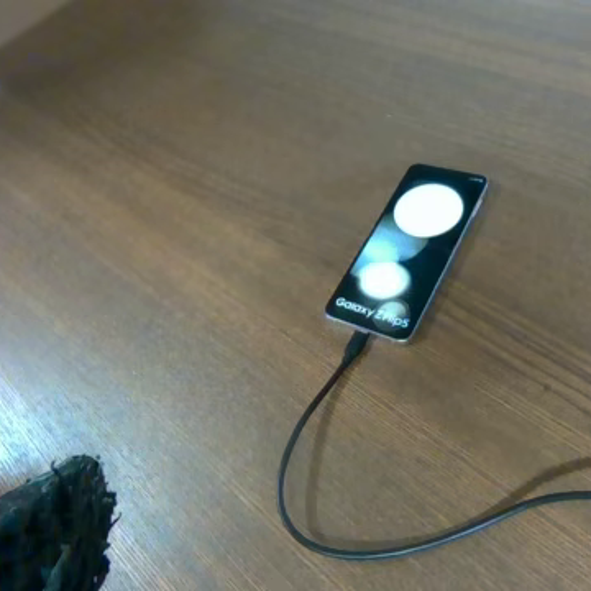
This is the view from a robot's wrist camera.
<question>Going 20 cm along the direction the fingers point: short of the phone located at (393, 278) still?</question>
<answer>yes</answer>
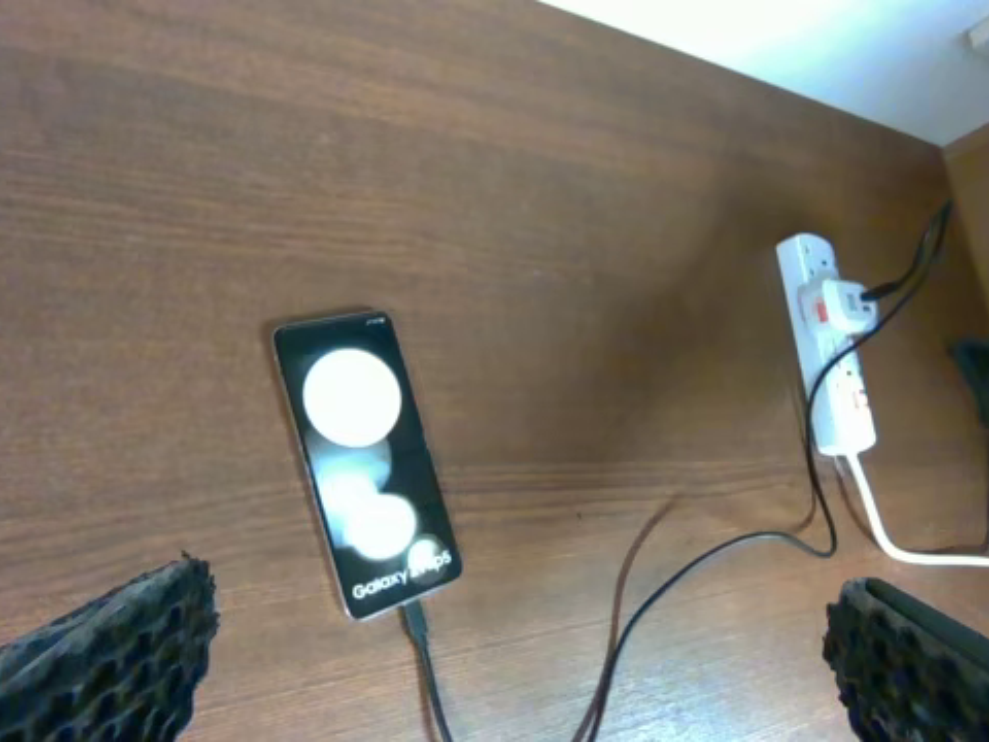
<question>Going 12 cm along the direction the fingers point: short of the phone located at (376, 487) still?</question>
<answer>yes</answer>
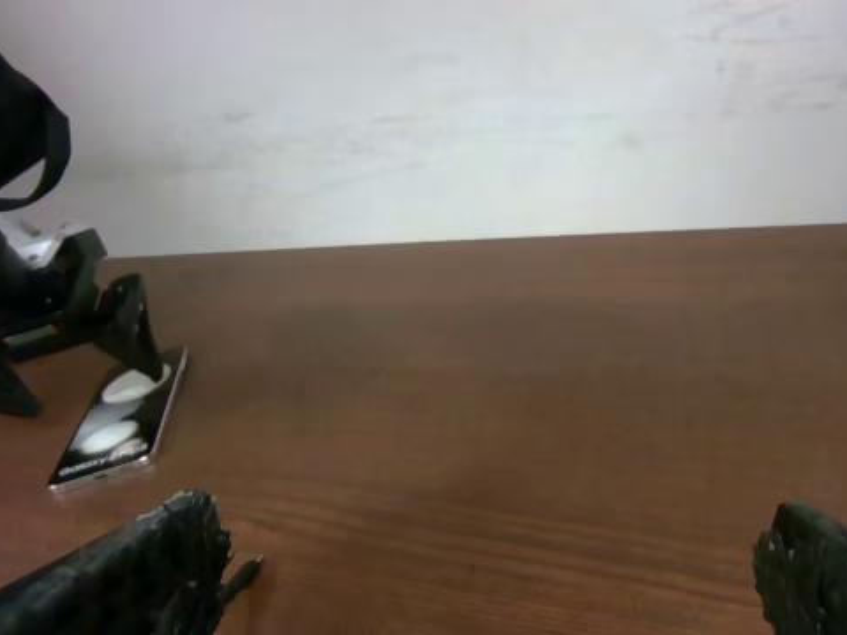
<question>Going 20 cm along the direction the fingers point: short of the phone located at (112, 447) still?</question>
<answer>yes</answer>
